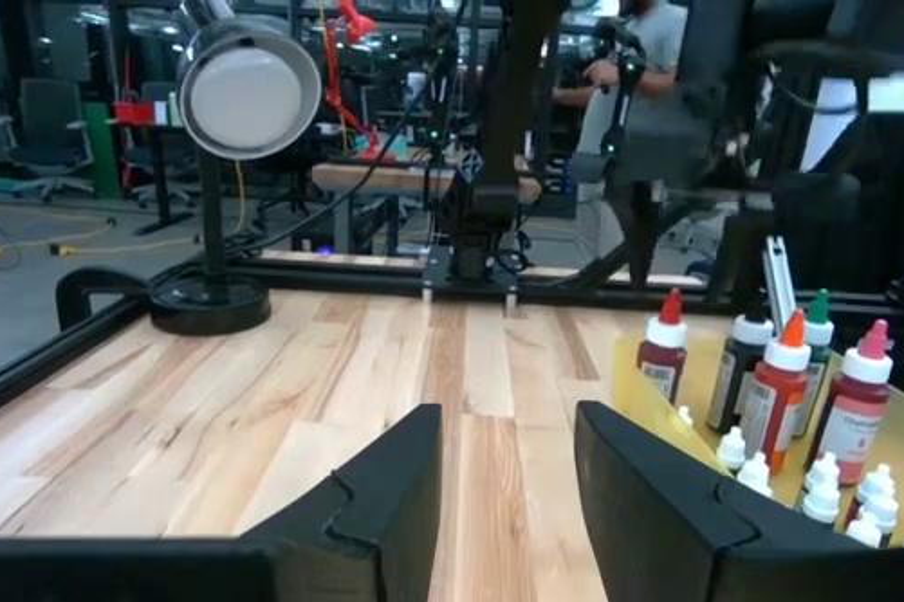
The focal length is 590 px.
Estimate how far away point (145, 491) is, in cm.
36.6
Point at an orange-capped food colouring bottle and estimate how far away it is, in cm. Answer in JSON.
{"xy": [774, 397], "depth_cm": 41.0}
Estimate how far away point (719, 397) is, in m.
0.474
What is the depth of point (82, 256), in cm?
318.1
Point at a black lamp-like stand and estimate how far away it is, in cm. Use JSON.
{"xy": [213, 303], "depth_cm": 61.1}
